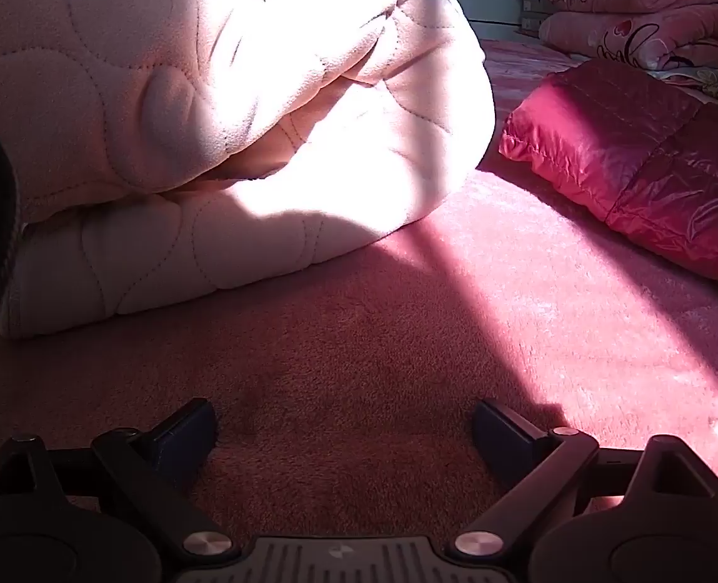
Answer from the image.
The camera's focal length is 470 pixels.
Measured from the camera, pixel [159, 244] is 0.204 m away.
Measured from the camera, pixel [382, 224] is 0.256 m away.
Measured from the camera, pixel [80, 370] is 0.191 m away.
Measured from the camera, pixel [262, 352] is 0.201 m away.
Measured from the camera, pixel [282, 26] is 0.181 m away.
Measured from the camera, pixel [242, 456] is 0.155 m away.
